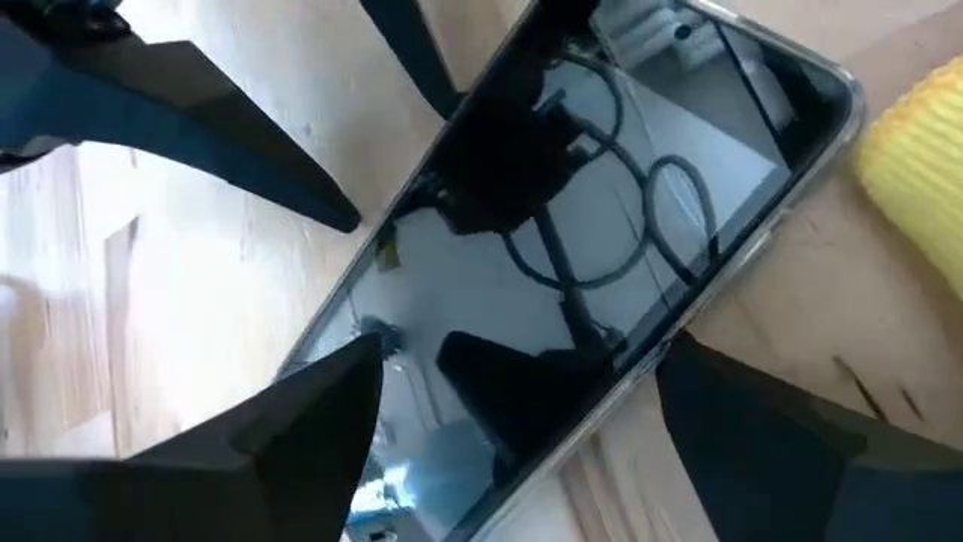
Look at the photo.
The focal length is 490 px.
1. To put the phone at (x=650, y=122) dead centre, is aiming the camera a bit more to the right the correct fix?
Yes
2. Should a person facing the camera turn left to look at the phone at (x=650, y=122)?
Yes
